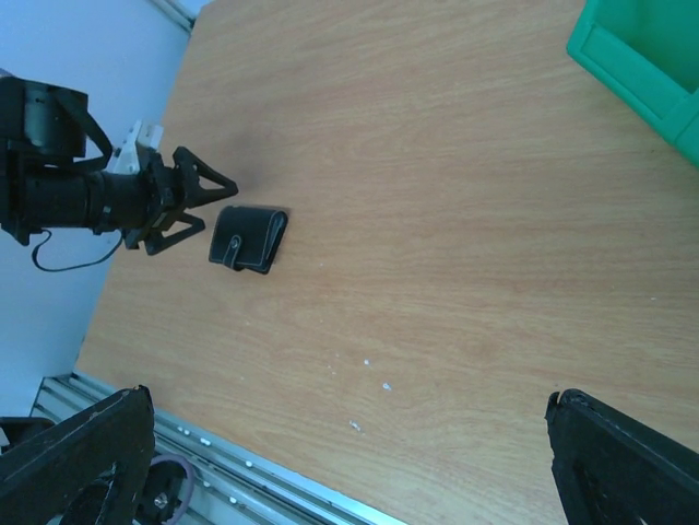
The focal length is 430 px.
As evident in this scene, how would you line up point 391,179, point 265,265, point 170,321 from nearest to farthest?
point 391,179 → point 265,265 → point 170,321

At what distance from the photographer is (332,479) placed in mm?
373

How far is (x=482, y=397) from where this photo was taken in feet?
1.06

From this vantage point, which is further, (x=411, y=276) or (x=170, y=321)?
(x=170, y=321)

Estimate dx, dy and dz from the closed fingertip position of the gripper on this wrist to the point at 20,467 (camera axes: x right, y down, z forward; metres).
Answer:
(-0.047, -0.004, -0.035)

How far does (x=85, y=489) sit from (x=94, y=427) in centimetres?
1.3

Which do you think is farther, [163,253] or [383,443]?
[163,253]

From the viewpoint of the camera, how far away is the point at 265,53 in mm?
646

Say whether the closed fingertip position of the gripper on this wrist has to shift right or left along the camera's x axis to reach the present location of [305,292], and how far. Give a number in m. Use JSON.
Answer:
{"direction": "left", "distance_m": 0.044}

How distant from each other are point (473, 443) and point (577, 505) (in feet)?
0.84

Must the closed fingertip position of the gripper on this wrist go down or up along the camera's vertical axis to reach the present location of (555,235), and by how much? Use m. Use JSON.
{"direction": "up", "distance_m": 0.052}

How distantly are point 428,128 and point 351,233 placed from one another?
13.1 centimetres

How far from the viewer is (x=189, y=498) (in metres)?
0.45

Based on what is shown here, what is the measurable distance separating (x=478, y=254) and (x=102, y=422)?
32.4 centimetres

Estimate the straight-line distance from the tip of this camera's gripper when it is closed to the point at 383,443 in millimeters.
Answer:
289

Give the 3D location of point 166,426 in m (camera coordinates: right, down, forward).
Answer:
(-0.219, 0.203, 0.520)

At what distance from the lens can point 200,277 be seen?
564mm

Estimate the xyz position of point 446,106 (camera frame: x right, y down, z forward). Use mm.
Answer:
(99, -152, 426)

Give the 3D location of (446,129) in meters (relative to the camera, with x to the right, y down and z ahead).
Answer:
(0.097, -0.126, 0.417)

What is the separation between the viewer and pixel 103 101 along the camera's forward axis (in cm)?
76.2

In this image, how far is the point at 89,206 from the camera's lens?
0.39m

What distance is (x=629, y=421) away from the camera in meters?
0.07

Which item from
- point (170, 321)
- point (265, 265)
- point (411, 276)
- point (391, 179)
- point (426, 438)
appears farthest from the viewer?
point (170, 321)

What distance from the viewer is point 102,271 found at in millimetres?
773

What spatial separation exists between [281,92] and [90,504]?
0.58 meters

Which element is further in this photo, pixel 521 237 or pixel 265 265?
pixel 265 265

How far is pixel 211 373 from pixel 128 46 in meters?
0.65
